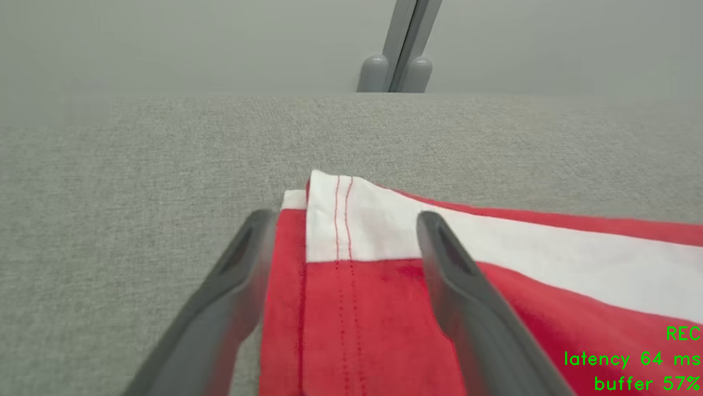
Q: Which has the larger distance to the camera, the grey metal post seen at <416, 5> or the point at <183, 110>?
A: The grey metal post seen at <416, 5>
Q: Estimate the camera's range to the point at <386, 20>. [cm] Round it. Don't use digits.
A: Fifty-one centimetres
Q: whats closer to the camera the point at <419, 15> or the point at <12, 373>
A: The point at <12, 373>
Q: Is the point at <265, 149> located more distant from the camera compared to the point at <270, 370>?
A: Yes
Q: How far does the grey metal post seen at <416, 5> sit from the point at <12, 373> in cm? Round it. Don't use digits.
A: Fifty-five centimetres
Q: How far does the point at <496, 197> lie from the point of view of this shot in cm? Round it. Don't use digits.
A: Twenty-one centimetres
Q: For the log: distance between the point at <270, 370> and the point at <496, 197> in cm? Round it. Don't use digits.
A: Fourteen centimetres
